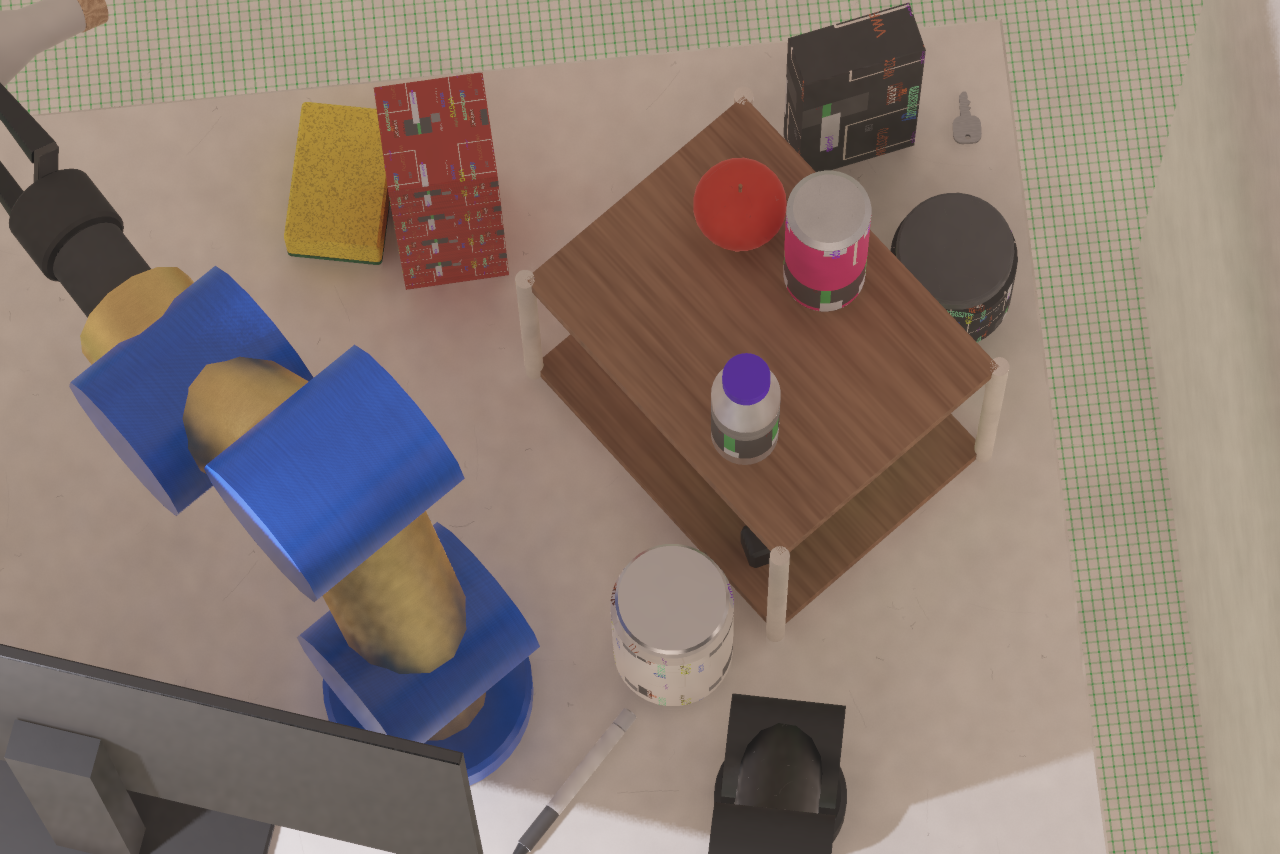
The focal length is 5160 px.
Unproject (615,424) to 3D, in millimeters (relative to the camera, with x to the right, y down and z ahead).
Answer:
(-17, -2, 3515)

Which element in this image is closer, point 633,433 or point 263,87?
point 633,433

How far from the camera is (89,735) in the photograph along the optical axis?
318.9 centimetres

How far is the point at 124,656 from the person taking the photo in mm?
3487

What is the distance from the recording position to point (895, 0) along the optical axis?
4253mm

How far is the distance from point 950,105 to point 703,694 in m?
0.46

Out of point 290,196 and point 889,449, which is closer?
point 889,449

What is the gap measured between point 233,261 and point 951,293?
503 mm

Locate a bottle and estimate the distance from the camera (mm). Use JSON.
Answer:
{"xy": [745, 410], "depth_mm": 3208}

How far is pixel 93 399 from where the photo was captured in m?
3.15

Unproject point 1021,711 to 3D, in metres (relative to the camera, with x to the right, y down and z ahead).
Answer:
(0.257, 0.191, 3.470)

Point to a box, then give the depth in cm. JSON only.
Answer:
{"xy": [442, 180], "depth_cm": 335.5}

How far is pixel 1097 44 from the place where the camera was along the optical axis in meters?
4.24

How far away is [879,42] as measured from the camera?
3399 mm

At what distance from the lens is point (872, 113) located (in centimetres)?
348.8

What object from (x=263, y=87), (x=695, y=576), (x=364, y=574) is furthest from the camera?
(x=263, y=87)

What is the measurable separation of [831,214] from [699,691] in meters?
0.39

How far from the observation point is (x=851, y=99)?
11.310 feet

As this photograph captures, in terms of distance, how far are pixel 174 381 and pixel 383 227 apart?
1.382 feet
